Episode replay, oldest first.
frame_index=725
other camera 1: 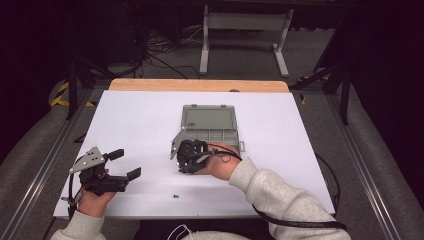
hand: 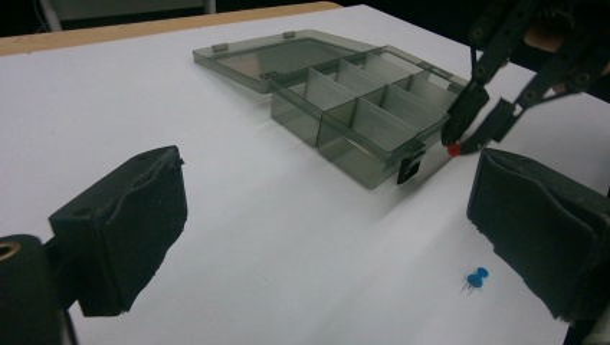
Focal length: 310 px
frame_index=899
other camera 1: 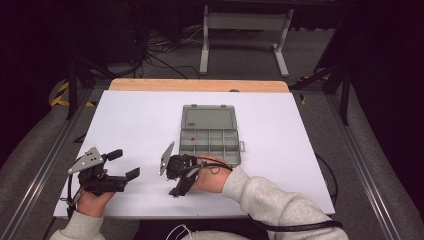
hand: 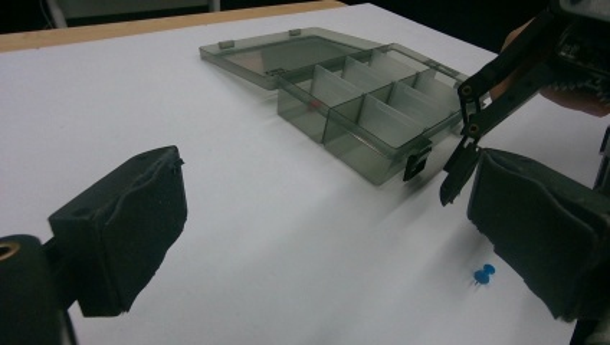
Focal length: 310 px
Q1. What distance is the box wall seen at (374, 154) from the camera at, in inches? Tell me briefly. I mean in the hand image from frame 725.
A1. About 9.0 inches.

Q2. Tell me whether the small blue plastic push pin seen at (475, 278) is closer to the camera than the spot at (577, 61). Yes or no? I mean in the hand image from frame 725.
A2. no

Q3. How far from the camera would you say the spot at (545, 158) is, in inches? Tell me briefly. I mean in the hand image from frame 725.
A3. 13.3 inches from the camera.

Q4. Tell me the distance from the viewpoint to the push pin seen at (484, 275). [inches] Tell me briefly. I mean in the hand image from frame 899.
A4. Roughly 7.9 inches.

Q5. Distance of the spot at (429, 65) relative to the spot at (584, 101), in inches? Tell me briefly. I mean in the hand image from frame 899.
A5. approx 7.9 inches

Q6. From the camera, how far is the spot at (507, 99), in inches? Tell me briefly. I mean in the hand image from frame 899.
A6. About 6.7 inches from the camera.

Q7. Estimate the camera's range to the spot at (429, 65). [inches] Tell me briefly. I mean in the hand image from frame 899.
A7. Close to 14.5 inches.

